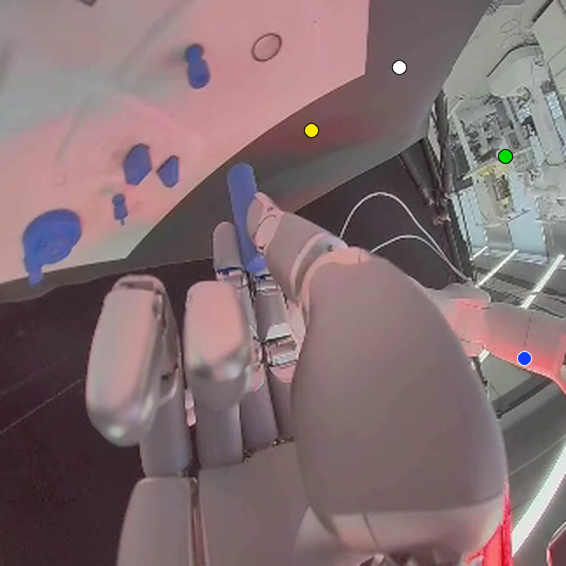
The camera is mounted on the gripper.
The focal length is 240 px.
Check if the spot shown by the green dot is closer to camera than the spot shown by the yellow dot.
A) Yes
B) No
B)
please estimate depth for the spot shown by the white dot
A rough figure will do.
0.2 metres
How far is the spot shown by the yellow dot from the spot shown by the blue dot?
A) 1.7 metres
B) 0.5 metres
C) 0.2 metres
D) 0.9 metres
B)
